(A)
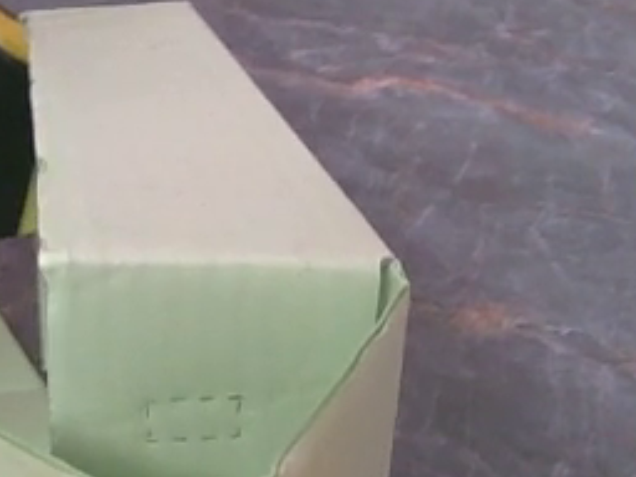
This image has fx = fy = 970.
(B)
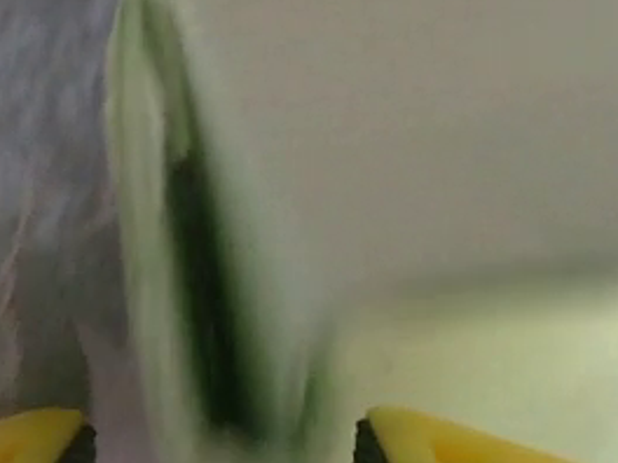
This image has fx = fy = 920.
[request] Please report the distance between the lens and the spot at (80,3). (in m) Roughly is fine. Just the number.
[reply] 0.07
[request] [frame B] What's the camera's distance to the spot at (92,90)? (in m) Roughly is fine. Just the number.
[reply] 0.07
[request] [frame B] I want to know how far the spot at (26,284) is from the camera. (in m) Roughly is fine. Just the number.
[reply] 0.08
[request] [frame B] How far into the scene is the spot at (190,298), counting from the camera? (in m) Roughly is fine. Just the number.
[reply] 0.08
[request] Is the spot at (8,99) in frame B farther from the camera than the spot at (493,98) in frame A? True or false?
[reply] False
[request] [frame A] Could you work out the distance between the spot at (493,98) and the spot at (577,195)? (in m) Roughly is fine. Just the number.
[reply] 0.05
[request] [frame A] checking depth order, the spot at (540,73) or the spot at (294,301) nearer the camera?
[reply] spot at (294,301)
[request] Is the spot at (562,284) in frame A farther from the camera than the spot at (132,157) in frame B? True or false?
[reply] True
